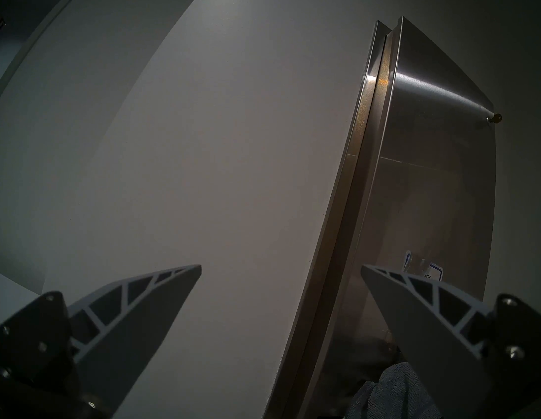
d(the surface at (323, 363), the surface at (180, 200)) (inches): 9
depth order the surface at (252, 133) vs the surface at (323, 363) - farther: surface at (252, 133)
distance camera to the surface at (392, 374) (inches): 10
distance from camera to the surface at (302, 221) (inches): 12
